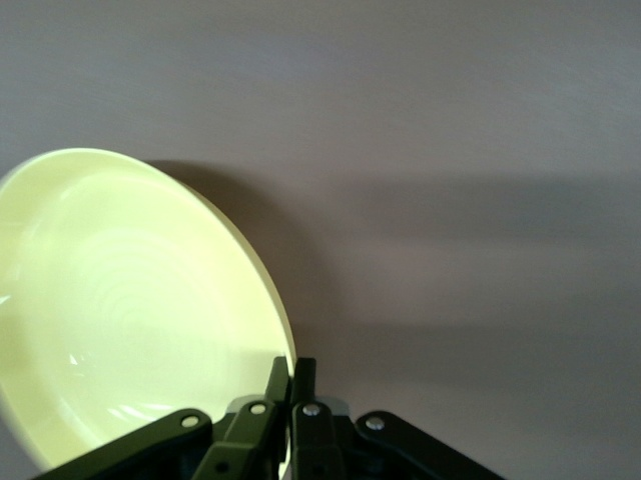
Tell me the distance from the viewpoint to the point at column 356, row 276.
190mm.
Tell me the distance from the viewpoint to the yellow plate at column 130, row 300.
184mm.
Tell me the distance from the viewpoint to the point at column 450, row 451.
98mm.
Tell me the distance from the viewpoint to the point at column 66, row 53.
175mm.
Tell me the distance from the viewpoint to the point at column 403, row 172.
177mm.
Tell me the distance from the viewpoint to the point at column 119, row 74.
175mm.
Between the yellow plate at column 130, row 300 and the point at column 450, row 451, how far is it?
153mm.
